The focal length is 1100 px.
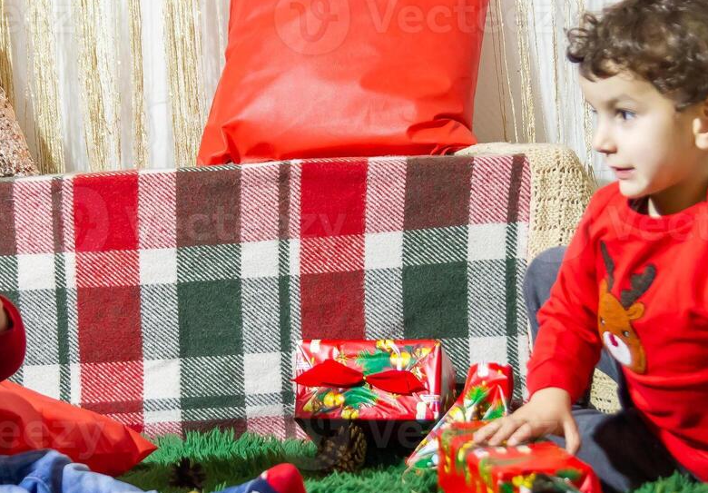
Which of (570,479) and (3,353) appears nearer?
(570,479)

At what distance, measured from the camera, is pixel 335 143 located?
6.31ft

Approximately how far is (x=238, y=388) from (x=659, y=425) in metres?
0.73

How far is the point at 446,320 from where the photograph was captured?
1789 mm

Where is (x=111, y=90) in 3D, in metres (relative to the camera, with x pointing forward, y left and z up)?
(2.19, 0.48, 0.31)

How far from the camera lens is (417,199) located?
179 cm

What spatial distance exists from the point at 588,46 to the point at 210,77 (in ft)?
3.62

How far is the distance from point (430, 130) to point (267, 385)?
525mm

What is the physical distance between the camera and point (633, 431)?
1.38 meters

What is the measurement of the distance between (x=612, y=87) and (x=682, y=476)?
1.57 ft

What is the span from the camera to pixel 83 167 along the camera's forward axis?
2228mm

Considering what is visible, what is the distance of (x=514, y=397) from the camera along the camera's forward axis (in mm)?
1743

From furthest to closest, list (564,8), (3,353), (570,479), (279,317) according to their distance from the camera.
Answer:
(564,8) > (279,317) > (3,353) > (570,479)

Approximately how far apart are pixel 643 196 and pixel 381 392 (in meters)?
0.50

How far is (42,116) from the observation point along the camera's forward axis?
7.21 ft

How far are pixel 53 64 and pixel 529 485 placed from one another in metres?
1.47

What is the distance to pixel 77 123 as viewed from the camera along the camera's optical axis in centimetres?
222

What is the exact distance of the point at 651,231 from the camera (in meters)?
1.26

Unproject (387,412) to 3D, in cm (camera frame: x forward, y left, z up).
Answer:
(157, -5, -24)

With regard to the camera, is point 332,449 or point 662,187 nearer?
point 662,187

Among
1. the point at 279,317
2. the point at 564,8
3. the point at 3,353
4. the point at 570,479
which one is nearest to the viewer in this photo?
the point at 570,479

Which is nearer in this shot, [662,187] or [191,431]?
[662,187]

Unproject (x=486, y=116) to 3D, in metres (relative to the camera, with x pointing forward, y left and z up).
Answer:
(2.20, -0.27, 0.26)
